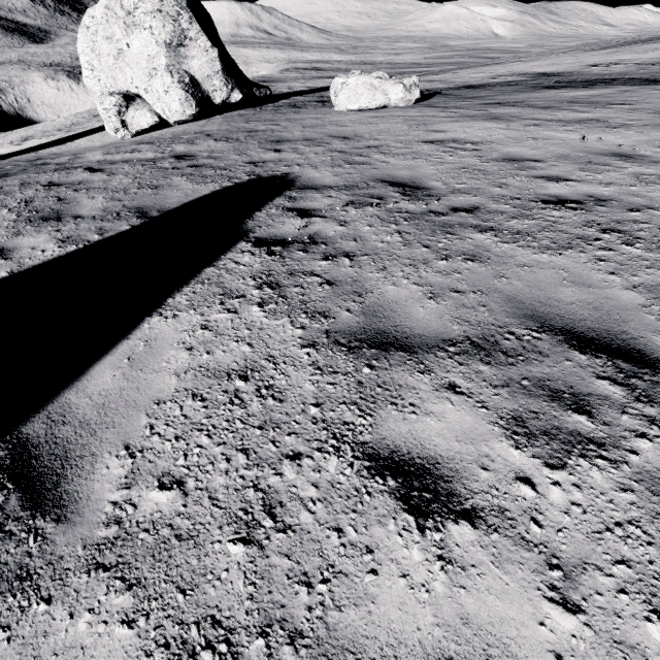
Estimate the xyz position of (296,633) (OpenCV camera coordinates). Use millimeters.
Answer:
(-147, 1331, 1446)

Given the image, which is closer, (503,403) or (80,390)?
(503,403)

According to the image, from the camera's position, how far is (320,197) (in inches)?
212

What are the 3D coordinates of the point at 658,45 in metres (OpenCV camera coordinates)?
(19.02, -16.45, 19.11)

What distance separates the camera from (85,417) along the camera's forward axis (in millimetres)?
2354

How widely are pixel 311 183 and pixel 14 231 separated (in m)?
4.67

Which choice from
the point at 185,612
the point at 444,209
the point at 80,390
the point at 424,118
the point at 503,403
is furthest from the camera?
the point at 424,118

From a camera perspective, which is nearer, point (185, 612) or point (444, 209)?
point (185, 612)

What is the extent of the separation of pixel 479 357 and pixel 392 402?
0.83 metres

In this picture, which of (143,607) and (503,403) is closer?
(143,607)

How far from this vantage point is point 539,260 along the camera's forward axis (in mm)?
3590

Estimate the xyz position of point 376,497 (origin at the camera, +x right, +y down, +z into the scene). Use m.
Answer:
(0.26, 0.93, 1.83)

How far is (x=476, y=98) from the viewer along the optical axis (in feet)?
41.3

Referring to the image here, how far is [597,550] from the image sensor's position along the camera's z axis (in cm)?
159

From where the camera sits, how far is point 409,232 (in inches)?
167

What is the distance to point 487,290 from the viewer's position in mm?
3215

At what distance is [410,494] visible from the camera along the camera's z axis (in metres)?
1.83

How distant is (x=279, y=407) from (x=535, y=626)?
1.68m

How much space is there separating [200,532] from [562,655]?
5.61 ft

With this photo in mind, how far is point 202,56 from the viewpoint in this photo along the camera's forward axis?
14.7 m

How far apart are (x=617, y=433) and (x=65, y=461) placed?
3.46 meters

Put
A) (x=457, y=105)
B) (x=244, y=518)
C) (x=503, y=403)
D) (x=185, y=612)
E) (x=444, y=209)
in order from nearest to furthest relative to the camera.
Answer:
(x=185, y=612) → (x=244, y=518) → (x=503, y=403) → (x=444, y=209) → (x=457, y=105)

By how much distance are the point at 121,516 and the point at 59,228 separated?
16.2ft
